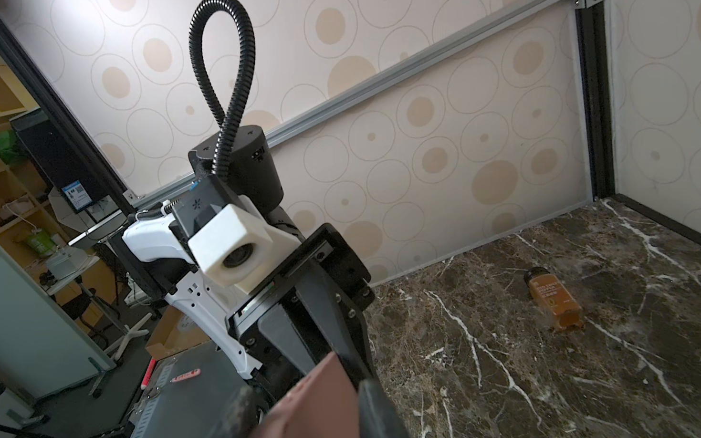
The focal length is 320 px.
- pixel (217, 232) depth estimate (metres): 0.152
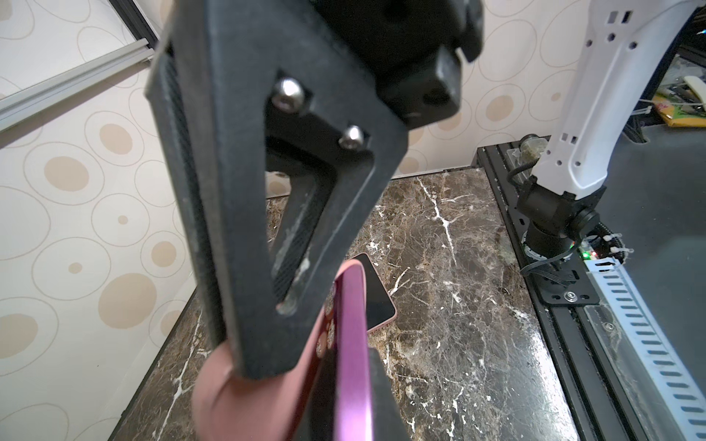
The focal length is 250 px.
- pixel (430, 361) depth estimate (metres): 0.371
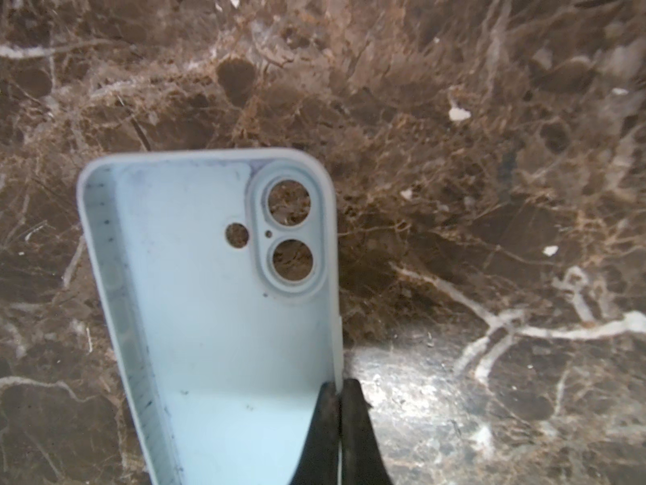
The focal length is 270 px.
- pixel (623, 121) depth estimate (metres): 0.082
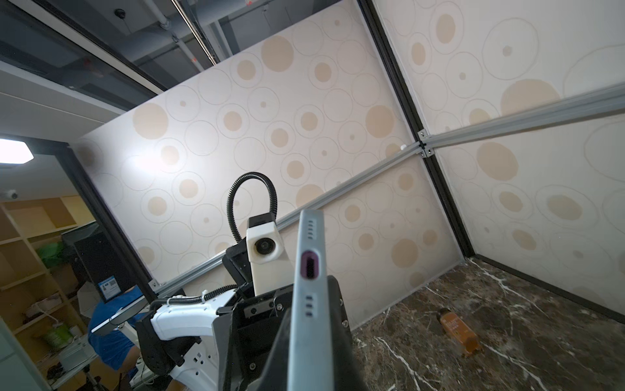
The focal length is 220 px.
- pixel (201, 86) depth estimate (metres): 0.701
